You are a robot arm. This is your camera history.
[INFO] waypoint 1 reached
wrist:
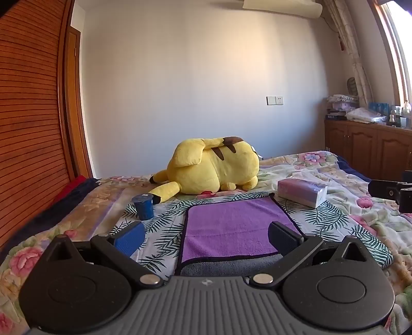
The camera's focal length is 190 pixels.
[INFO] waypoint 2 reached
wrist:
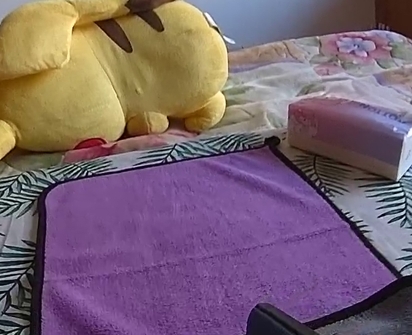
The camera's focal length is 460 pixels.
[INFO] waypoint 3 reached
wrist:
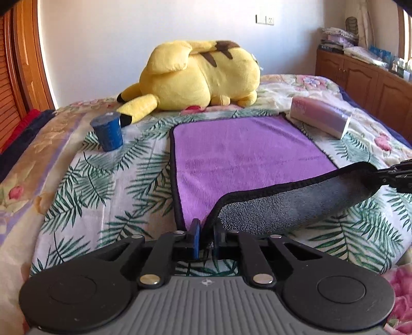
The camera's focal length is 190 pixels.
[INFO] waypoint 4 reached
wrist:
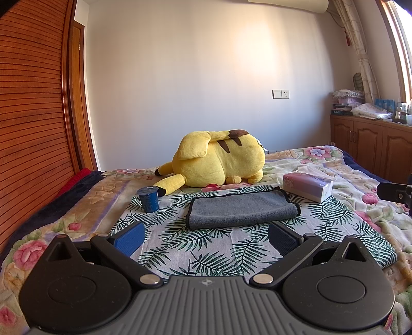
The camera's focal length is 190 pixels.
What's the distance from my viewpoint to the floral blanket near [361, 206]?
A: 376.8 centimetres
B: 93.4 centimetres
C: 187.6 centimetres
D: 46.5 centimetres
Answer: D
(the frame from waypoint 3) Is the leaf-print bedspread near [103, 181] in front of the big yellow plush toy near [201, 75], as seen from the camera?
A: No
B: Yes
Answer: B
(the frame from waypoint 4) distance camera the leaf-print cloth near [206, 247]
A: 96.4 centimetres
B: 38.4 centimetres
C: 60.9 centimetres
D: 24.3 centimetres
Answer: B
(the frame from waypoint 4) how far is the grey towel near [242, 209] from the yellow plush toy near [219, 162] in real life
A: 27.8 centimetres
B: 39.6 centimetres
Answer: A
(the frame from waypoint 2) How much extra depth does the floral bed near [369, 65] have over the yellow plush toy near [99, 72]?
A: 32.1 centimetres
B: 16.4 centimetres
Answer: A
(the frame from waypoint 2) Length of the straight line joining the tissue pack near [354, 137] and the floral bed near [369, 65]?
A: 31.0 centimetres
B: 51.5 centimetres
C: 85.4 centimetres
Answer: B
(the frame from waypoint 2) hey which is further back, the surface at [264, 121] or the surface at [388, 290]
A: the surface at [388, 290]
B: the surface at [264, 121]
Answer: B
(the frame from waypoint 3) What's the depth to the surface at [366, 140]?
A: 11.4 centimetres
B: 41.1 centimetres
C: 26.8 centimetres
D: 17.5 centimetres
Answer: B
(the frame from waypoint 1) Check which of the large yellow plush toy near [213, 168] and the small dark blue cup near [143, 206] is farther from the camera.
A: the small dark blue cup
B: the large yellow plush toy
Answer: B
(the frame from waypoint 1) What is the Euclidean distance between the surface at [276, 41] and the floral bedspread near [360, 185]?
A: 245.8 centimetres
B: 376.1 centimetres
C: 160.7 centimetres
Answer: C
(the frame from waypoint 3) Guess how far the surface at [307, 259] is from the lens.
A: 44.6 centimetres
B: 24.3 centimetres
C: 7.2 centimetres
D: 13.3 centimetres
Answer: C
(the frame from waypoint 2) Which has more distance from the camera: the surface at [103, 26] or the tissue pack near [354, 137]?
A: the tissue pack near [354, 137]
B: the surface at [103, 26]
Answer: B
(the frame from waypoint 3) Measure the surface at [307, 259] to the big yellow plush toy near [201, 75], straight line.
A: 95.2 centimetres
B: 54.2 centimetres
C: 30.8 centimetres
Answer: B
